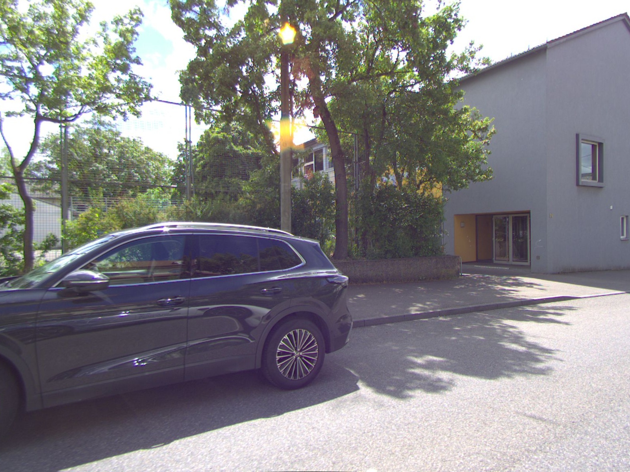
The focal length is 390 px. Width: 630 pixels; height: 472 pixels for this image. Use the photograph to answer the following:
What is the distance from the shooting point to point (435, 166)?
11429mm

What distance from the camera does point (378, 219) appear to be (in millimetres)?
13231

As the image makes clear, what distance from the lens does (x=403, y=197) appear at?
13.9 meters

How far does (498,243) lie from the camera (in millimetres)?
24278

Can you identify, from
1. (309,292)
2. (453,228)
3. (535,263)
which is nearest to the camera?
(309,292)

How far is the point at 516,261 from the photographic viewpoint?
2046 cm

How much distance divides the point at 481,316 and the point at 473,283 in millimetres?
5158

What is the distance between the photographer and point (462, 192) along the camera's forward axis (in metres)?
21.0

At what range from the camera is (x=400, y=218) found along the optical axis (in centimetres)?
1333

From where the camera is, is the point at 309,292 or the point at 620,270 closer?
the point at 309,292

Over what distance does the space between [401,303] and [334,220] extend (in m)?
4.48

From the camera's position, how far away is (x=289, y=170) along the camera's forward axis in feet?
33.8

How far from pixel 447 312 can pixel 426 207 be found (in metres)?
6.05

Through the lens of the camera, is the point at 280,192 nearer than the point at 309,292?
No

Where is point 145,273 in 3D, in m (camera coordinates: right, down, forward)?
(-2.01, 0.43, 4.56)

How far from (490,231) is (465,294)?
13.2 m

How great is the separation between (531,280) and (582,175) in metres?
9.80

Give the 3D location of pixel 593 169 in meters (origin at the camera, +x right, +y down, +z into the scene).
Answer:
(14.34, -3.28, 20.09)

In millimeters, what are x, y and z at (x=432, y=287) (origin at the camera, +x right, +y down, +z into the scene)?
(3427, 1446, 11396)

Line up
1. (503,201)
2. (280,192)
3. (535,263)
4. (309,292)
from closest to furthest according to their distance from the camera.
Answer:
(309,292), (280,192), (535,263), (503,201)

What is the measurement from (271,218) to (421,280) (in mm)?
5584

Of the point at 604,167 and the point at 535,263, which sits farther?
the point at 604,167

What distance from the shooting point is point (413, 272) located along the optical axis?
1337cm
